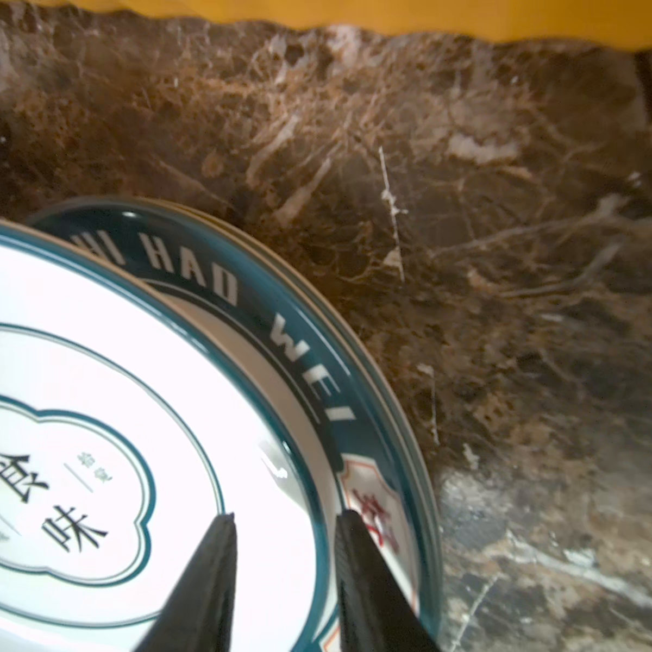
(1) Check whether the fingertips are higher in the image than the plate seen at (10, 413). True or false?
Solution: false
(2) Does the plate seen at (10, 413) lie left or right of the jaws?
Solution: left
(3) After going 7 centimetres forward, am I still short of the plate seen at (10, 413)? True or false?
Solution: false
